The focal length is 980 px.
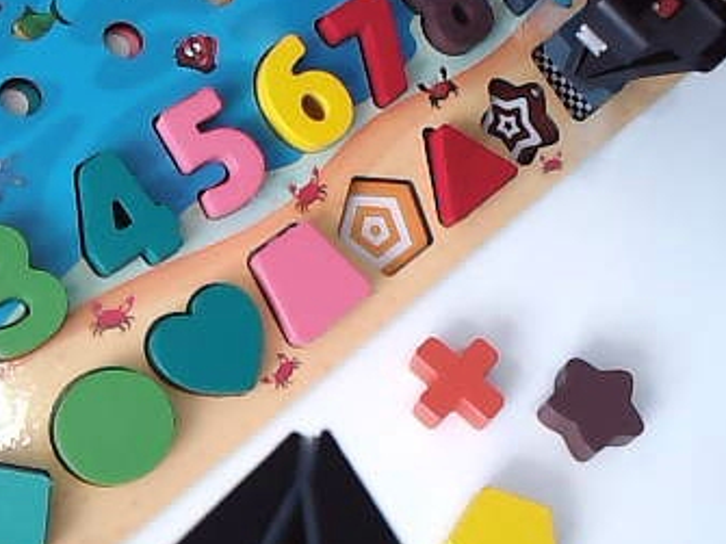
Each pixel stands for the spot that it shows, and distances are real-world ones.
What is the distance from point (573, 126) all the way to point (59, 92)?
0.19 m

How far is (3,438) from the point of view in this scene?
27.8cm

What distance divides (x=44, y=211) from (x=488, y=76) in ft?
0.56

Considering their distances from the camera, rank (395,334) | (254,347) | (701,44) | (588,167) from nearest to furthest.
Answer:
(701,44) < (254,347) < (395,334) < (588,167)

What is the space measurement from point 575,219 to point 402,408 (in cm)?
10.6

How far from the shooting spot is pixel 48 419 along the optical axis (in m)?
0.28

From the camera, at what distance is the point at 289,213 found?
32.8 centimetres

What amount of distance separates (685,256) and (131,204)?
0.21 meters

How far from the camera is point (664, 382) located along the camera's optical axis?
34.8cm

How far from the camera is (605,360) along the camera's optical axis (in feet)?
1.14

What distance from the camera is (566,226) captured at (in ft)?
1.21

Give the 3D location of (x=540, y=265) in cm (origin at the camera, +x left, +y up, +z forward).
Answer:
(-6.5, 0.2, 36.0)

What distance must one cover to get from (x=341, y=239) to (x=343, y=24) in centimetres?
7.6

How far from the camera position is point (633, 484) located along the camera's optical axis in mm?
328

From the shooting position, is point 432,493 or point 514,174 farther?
point 514,174

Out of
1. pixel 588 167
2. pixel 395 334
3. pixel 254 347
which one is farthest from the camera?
pixel 588 167

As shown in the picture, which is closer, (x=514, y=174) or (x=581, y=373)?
(x=581, y=373)

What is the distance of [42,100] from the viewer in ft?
1.00

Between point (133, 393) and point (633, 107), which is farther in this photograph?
point (633, 107)

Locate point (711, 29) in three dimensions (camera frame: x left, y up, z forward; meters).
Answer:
(-0.096, 0.067, 0.274)

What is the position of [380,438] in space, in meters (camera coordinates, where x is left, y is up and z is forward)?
(-0.006, -0.054, 0.317)

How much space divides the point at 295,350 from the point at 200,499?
56 mm

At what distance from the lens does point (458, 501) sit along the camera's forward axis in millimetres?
313
